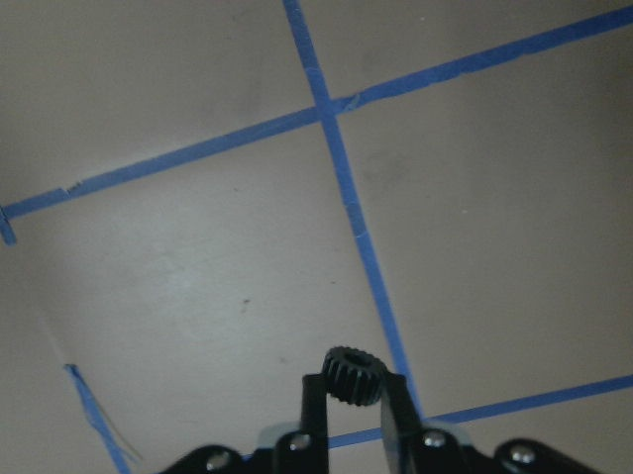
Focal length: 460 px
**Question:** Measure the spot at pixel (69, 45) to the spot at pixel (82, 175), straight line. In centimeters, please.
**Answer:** around 8.4 cm

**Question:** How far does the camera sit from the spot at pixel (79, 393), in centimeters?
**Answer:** around 36.6 cm

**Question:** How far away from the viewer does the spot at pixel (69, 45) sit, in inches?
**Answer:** around 11.6 in

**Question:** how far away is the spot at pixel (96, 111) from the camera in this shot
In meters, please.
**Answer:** around 0.305 m

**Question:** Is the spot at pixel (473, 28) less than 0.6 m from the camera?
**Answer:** yes

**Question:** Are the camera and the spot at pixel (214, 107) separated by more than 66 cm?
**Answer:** no

